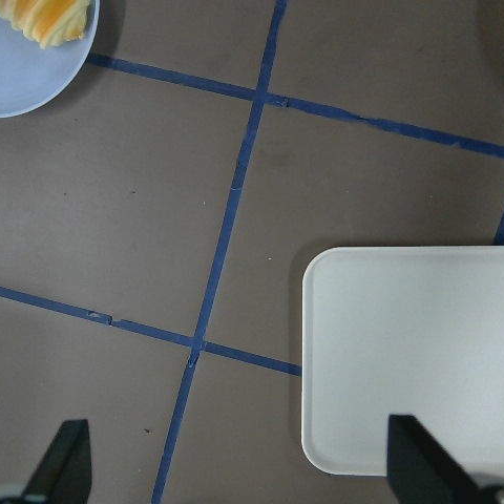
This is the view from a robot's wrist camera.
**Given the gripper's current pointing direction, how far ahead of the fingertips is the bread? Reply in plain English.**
The forward distance from the fingertips along the approach axis to the bread is 27.2 centimeters.

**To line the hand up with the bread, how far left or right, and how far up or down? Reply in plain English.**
Before approaching the bread, the arm must first move 13.9 centimeters to the left and 22.1 centimeters up.

